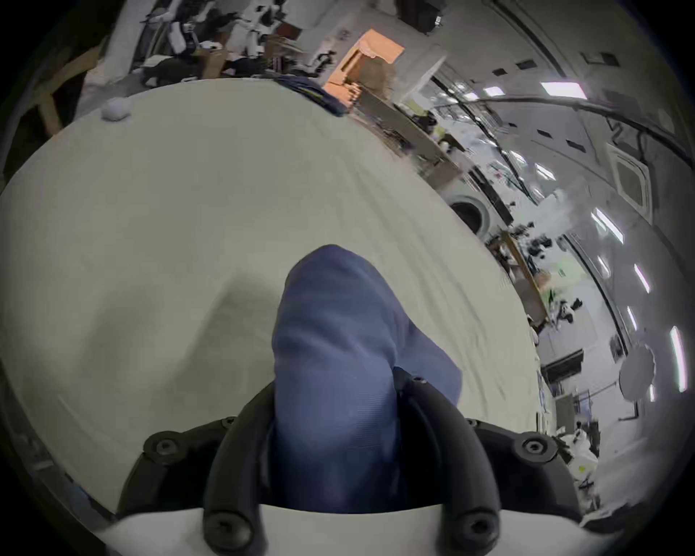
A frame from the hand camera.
Relative to the camera, the surface at x=423, y=302 sits at a depth of 27.7 cm.
The surface at x=296, y=103 sits 41.9 cm from the camera.
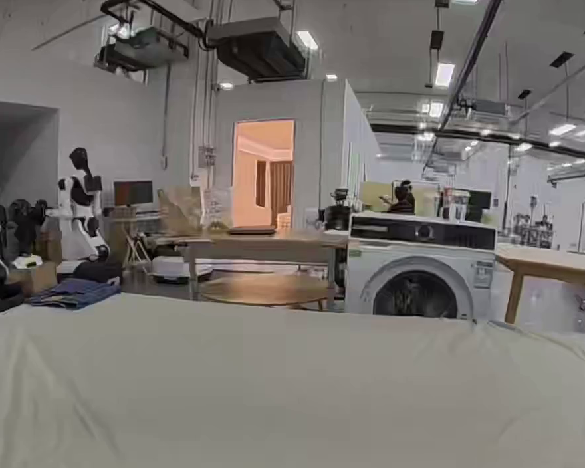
Relative to the camera, the surface at x=109, y=161 sits at a depth of 535.5 cm.
The surface at x=125, y=327 sits 90.4 cm from the camera.
